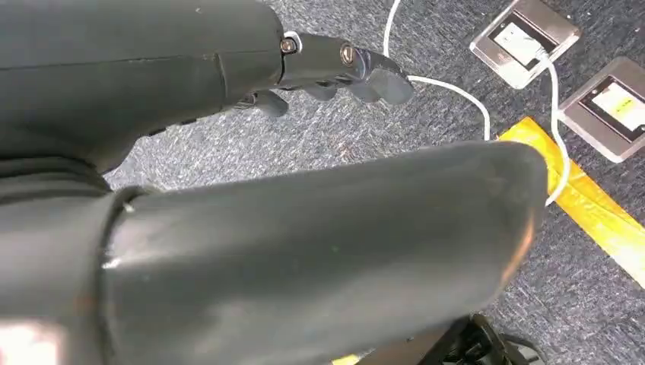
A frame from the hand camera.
**Question:** How far from the camera would you say point x=516, y=306 is (metres)? Number only.
**Answer:** 0.399

**Question:** how much deeper in the frame is point x=272, y=157 than point x=583, y=153
Report lengths in metres. Number only.
**Answer:** 0.198

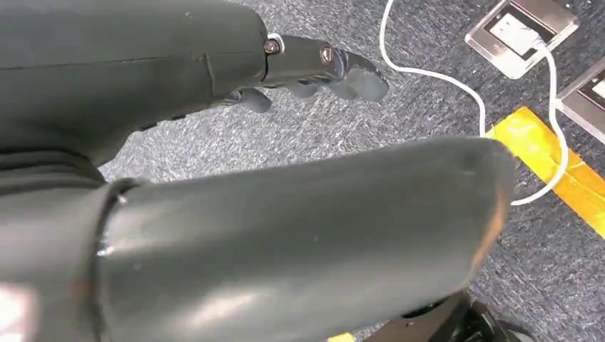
**Question:** How far from the camera would you say point x=412, y=126 is (metres)? Number only.
**Answer:** 0.448

**Question:** how much deeper in the frame is point x=349, y=148 than point x=518, y=295
Report lengths in metres. Number only.
**Answer:** 0.123

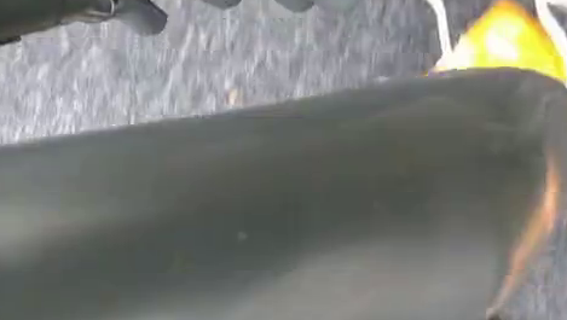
**Question:** How far from the camera would you say point x=562, y=316 is (metres)? Number only.
**Answer:** 0.417

**Question:** how much deeper in the frame is point x=256, y=4 than point x=539, y=42
Report lengths in metres. Number only.
**Answer:** 0.088

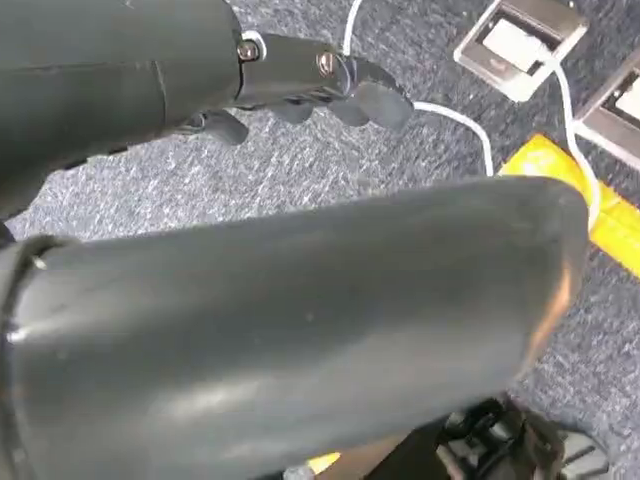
**Question:** How far from the camera would you say point x=539, y=126 is (metres)? Number only.
**Answer:** 0.419

**Question:** how much deeper in the frame is point x=92, y=177 than point x=497, y=114
Report lengths in metres. Number only.
**Answer:** 0.242

